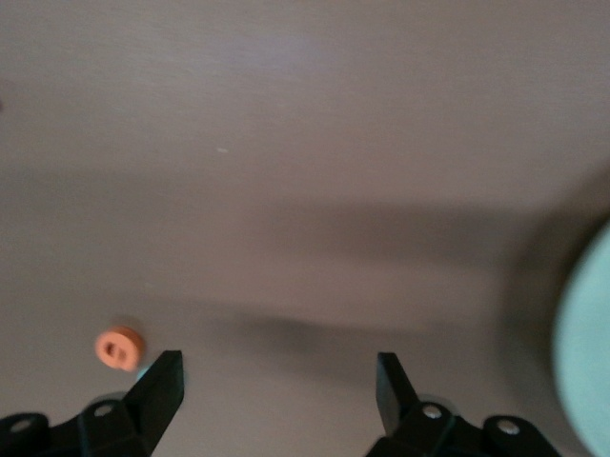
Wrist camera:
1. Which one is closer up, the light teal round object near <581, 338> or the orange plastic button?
light teal round object
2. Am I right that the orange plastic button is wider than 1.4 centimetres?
yes
